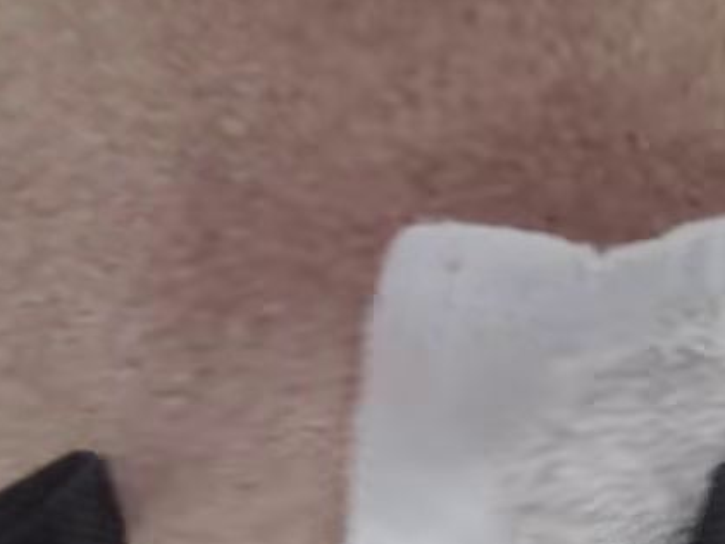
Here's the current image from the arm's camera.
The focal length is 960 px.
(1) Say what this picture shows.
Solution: A blurry close-up shows a white, soft-looking piece with a textured area lying on a brownish, fabric-like surface, with dark gripper tips at the lower edges.
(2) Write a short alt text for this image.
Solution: A white, cloth-like item on a mottled brown surface, seen between dark gripper tips.
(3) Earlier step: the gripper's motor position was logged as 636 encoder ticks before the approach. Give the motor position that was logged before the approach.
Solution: 636 encoder ticks
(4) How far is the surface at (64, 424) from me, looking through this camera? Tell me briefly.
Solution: Seen from the camera, the surface at (64, 424) lies at a depth of 106 millimetres.
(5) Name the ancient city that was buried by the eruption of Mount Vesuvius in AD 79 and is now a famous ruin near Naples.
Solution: The city was Pompeii.
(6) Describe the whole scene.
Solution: A tan and reddish-brown surface with a fuzzy, carpet-like look fills most of the view. A white item with a rounded corner, a small notch in its top edge and a rippled area covers the lower right. Dark tips, probably the gripper's fingers, poke in at the bottom left and bottom right corners.
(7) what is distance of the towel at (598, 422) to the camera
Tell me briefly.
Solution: Looking through the camera, the towel at (598, 422) is about 101 millimetres away.
